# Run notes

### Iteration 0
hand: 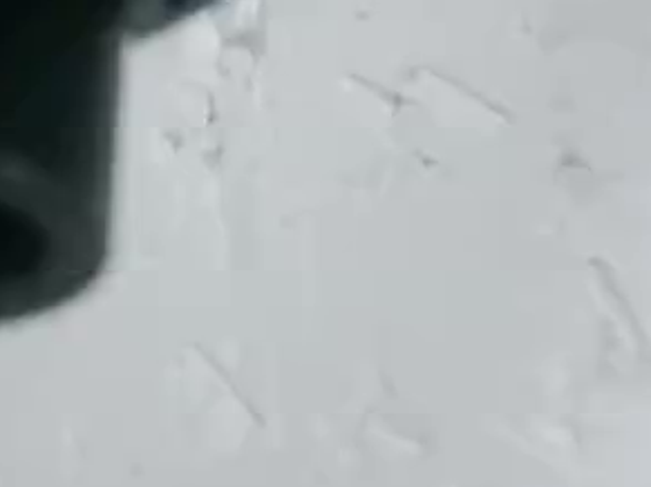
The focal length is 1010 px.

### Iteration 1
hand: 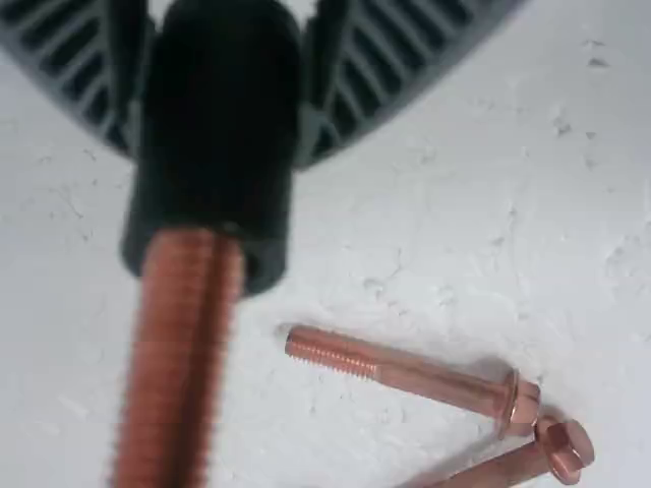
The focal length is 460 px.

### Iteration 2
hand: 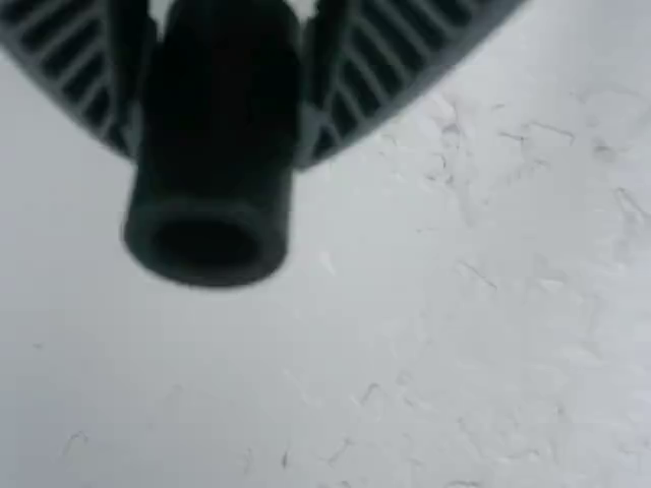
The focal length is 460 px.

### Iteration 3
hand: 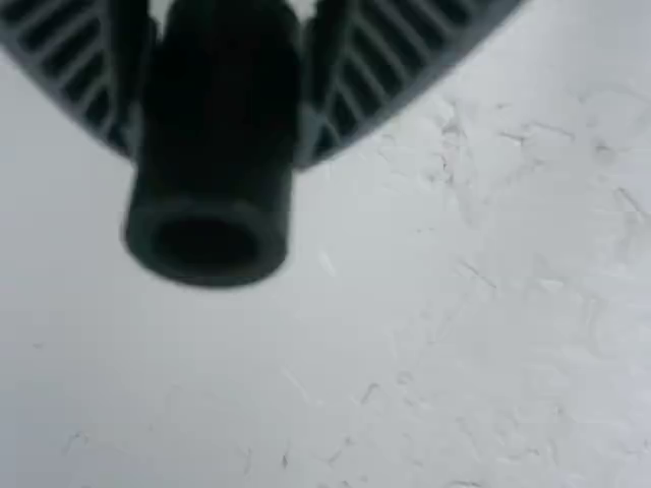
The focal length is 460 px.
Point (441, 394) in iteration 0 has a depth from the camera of 235 mm.
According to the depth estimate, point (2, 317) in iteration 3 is 241 mm from the camera.
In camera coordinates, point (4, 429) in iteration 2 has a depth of 237 mm.
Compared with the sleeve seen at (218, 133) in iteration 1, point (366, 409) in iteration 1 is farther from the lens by 147 mm.
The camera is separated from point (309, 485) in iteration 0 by 235 mm.
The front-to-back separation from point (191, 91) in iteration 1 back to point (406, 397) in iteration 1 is 148 mm.
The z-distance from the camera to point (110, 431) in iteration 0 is 229 mm.
